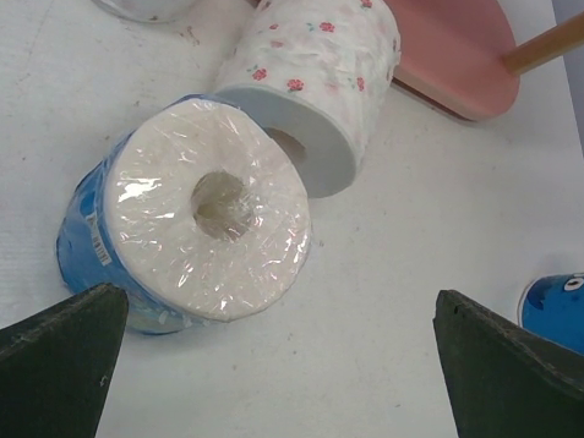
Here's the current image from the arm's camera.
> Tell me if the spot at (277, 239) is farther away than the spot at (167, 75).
no
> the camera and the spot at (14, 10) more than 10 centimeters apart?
yes
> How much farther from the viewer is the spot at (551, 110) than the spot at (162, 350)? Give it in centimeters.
roughly 37 centimeters
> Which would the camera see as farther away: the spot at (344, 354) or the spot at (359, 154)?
the spot at (344, 354)
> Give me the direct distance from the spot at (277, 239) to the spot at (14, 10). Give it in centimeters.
roughly 22 centimeters
